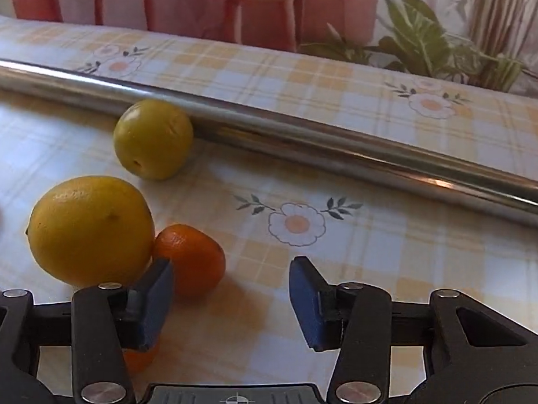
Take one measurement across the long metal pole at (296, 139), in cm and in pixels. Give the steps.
True size ≈ 2.6 cm
Edge pixels: (291, 161), (302, 118)
Size in pixels = √((302 - 291)² + (161 - 118)²) = 44 px
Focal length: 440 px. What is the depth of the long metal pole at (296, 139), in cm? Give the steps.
Distance = focal length · true size / size in pixels = 440 · 2.6 / 44 = 26.0 cm
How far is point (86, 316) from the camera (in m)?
0.08
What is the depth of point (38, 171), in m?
0.27
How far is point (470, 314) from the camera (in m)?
0.08
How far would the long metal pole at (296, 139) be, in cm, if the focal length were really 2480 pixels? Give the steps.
Distance = focal length · true size / size in pixels = 2480 · 2.6 / 44 = 146.5 cm
